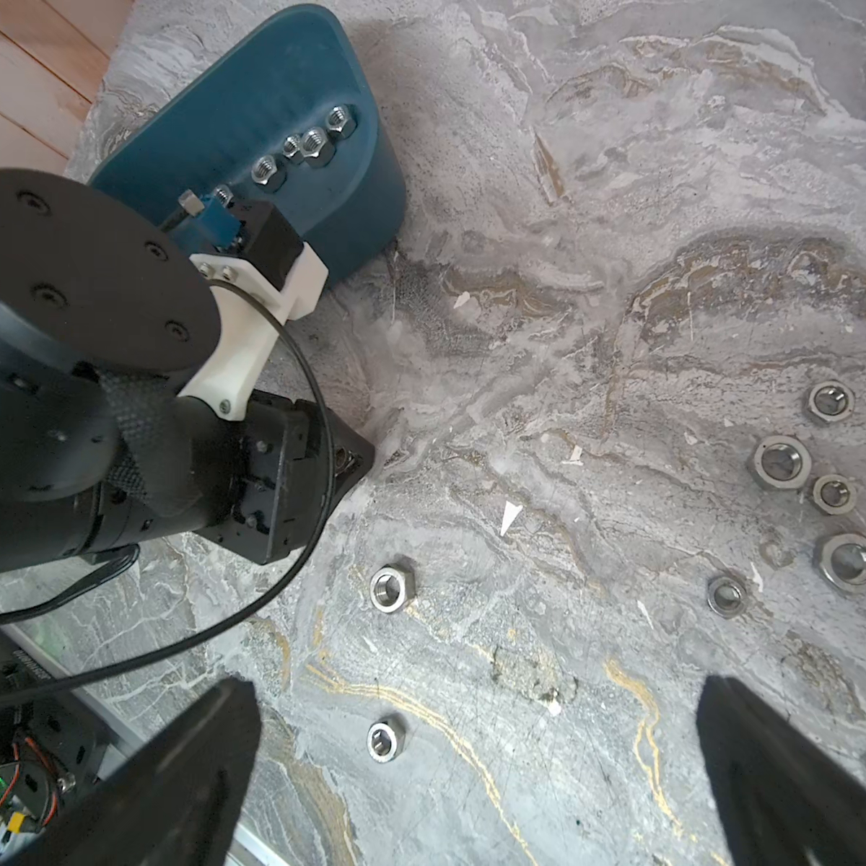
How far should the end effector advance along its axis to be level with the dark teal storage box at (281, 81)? 36.4 centimetres
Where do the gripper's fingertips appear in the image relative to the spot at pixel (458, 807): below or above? above
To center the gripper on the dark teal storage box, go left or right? left
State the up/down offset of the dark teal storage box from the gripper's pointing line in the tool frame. up: 14.1 centimetres
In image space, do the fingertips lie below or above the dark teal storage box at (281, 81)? below
